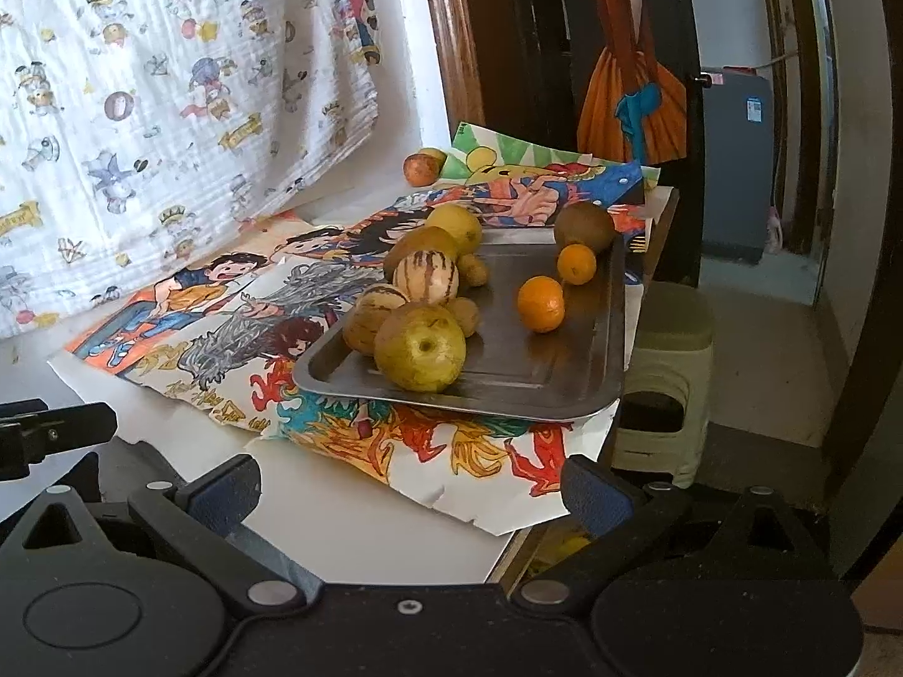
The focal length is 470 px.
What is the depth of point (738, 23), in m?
1.44
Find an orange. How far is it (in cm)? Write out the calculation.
Pixel: (541, 295)
Opposite edges: (537, 277), (543, 332)
Apparent span = sqrt((543 - 537)^2 + (332 - 277)^2) = 55 px
True span ≈ 3.7 cm
Distance = focal length * true span / apparent span = 470 * 3.7 / 55 = 31.6 cm
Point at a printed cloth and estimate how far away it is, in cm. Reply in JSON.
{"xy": [119, 93], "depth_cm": 38.0}
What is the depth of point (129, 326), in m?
0.44
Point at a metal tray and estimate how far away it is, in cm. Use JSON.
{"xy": [558, 377], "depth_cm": 26.5}
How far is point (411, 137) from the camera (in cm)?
84.0
